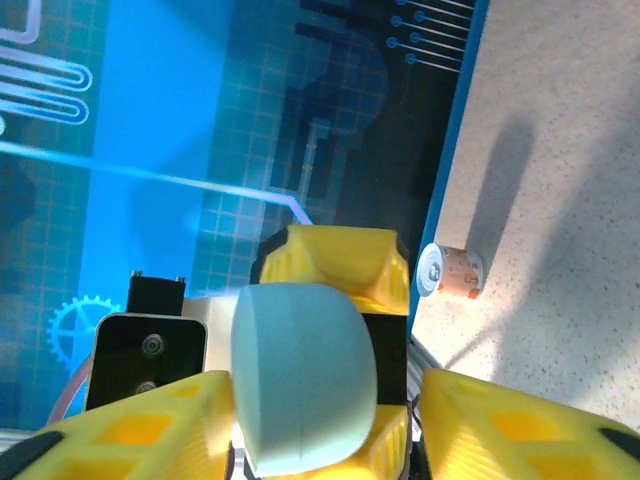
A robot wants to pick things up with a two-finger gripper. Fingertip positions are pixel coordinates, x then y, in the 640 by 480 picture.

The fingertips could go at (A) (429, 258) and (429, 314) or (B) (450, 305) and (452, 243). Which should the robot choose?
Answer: B

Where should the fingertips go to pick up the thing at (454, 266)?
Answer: [[443, 306], [454, 241]]

